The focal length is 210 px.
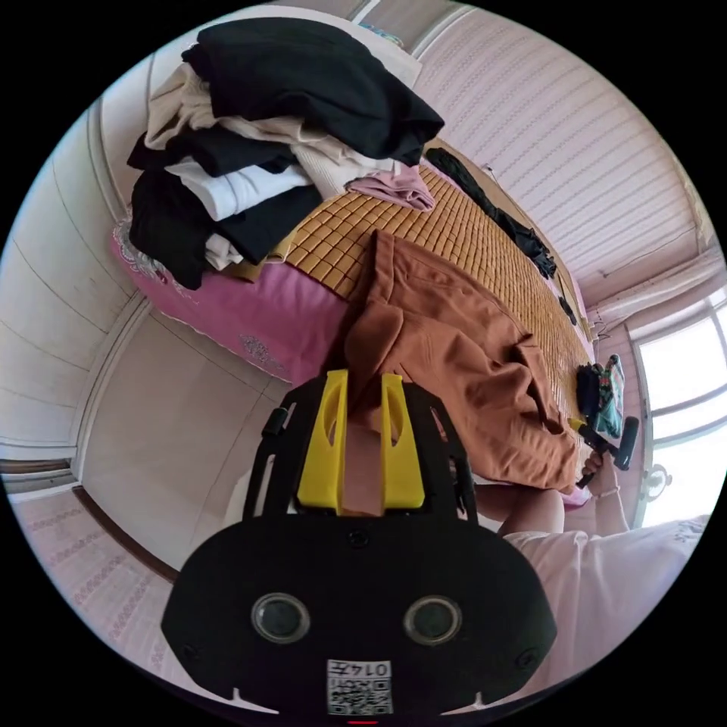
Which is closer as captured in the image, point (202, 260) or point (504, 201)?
point (202, 260)

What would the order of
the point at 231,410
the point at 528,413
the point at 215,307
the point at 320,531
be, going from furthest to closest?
the point at 231,410 > the point at 528,413 > the point at 215,307 > the point at 320,531

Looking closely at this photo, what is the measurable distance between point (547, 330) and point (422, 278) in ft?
2.62

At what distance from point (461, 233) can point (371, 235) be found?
0.42m

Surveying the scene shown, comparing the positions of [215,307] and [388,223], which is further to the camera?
[388,223]

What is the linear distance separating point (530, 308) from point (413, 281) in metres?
0.68

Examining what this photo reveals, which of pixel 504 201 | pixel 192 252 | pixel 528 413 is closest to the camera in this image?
pixel 192 252

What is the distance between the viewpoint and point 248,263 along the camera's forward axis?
29.4 centimetres

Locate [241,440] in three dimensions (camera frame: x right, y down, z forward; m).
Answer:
(-0.511, 0.290, 0.758)

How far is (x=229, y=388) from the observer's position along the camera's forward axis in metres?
0.78

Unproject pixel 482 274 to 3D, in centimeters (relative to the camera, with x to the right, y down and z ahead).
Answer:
(39.0, -31.9, 61.1)

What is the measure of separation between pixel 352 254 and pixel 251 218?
243 mm

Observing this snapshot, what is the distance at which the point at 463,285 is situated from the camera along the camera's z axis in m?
0.50

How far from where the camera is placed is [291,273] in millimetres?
358

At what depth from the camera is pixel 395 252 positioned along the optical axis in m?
0.43

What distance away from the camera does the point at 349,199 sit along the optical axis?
1.501 ft

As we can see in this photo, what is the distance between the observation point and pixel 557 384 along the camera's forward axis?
0.69 meters

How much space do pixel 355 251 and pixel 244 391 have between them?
2.339 feet

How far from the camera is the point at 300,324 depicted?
0.35 metres

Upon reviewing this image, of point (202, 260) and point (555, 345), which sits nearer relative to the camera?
point (202, 260)

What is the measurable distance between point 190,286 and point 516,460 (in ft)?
2.83

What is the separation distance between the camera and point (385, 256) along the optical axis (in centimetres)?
41.1

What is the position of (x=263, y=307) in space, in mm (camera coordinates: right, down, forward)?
(-180, -109, 339)
